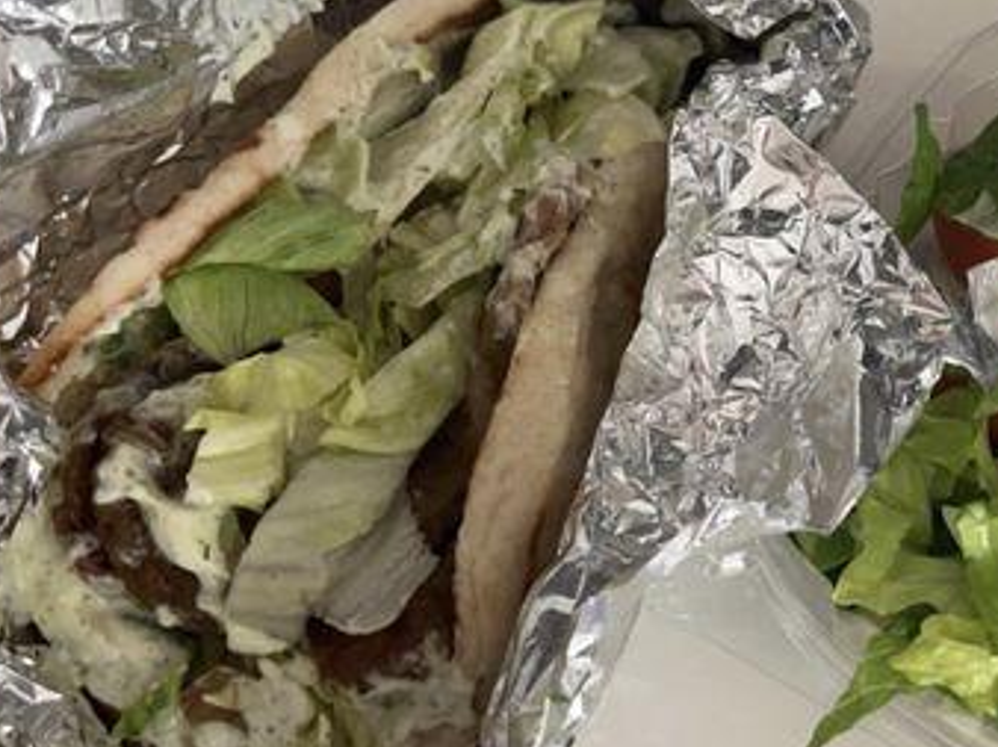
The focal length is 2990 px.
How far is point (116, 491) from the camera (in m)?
0.56
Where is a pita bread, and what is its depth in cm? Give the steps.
Pixel: (527, 397)
Endpoints: (367, 25), (473, 742)
Size in pixels = sqrt((473 - 367)^2 + (742 - 25)^2) = 725 px
Real size ≈ 13.5 cm
Distance = focal length * real size / size in pixels = 2990 * 13.5 / 725 = 55.7 cm
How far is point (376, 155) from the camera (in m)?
0.58
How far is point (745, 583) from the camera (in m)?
0.62
